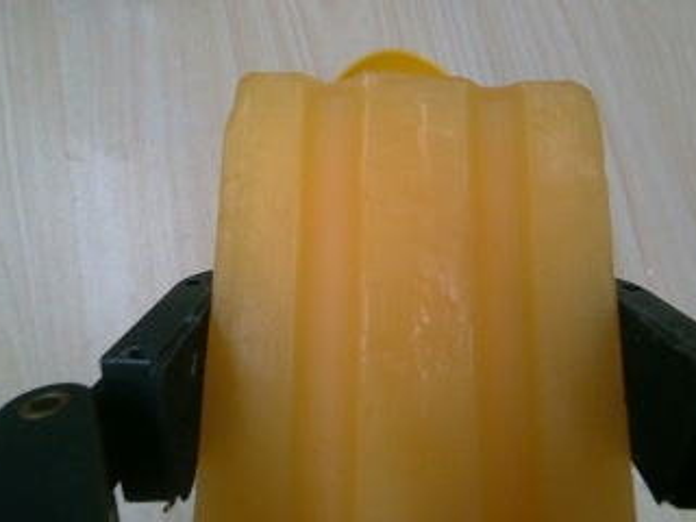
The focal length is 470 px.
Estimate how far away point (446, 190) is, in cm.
8.0
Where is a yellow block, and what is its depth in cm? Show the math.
Location: (412, 399)
Endpoints: (214, 296), (614, 296)
Apparent size = 614 - 214 = 400 px
Real size ≈ 6.8 cm
Distance from the camera = focal length * real size / apparent size = 470 * 6.8 / 400 = 8.0 cm
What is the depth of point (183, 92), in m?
0.229
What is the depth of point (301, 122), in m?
0.083
